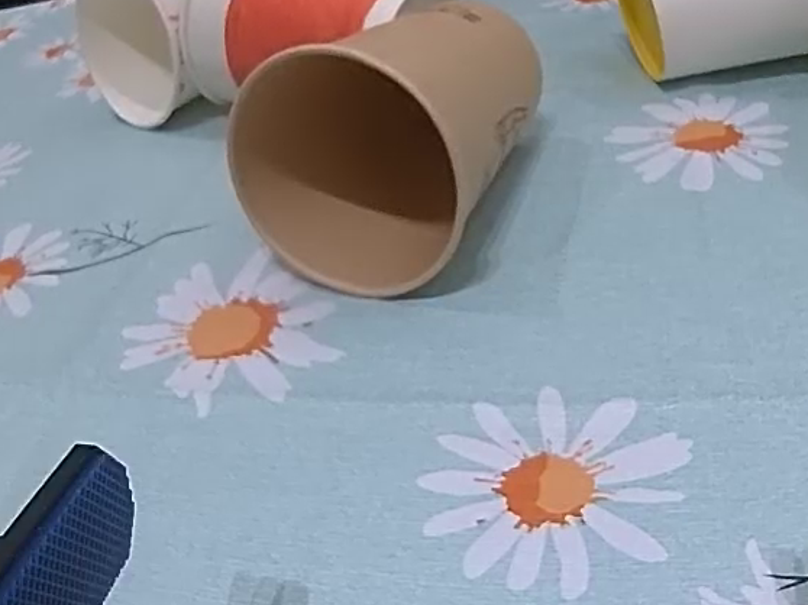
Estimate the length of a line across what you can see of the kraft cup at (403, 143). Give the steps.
True size ~ 6.5 cm
Edge pixels: (263, 63), (484, 190)
Size in pixels = sqrt((484 - 263)**2 + (190 - 63)**2) = 255 px
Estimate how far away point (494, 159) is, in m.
0.232
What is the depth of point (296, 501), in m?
0.181
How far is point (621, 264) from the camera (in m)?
0.236
